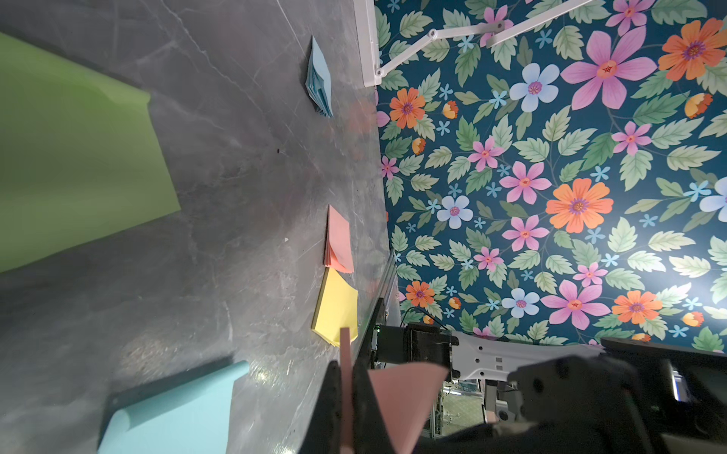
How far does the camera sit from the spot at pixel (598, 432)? 9.4 cm
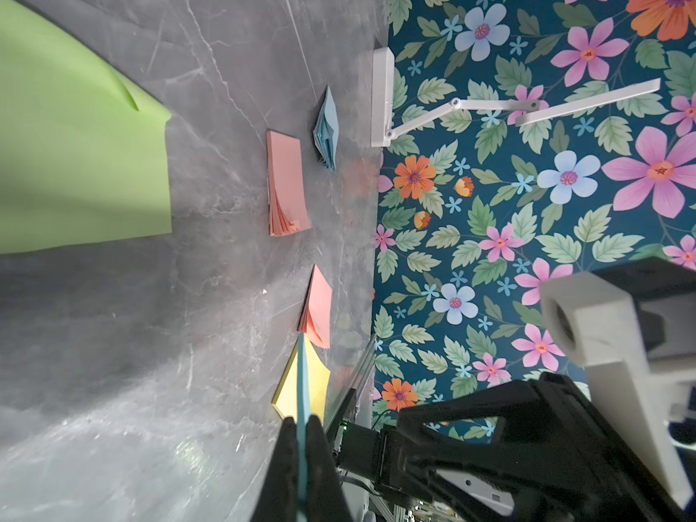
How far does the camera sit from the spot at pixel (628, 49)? 56.3 cm
